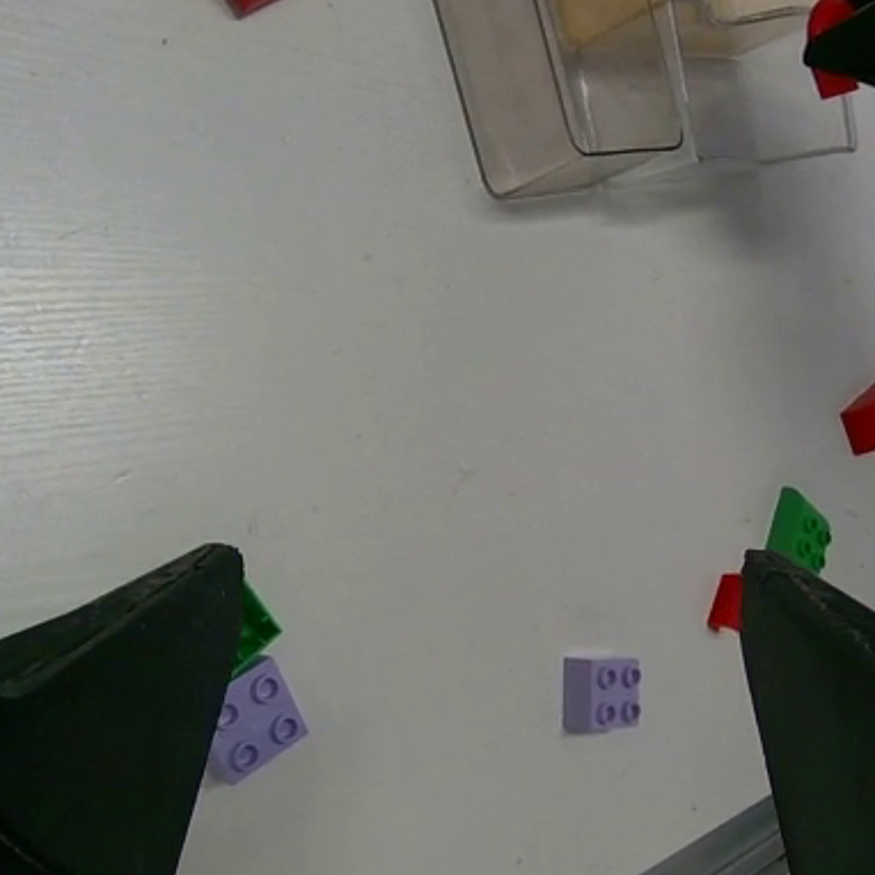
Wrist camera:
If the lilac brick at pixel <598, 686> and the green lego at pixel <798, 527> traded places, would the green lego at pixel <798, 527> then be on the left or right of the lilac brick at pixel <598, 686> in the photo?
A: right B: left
B: left
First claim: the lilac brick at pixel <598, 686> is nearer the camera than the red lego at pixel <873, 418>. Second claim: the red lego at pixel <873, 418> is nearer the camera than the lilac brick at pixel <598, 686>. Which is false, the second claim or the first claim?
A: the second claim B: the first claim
A: the second claim
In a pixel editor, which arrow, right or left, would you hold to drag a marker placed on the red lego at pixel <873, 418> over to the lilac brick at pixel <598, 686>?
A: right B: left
B: left
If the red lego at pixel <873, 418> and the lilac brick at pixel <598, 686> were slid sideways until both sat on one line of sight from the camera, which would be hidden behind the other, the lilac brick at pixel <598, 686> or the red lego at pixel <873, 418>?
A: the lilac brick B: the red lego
B: the red lego
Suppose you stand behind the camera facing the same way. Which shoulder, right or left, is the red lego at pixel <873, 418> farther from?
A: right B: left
B: left
